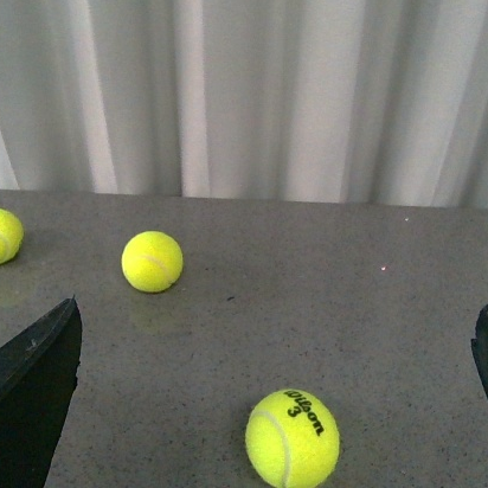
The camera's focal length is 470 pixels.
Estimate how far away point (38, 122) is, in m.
0.702
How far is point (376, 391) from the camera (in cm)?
42.1
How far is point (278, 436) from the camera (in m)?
0.317
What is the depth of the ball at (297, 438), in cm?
33.0
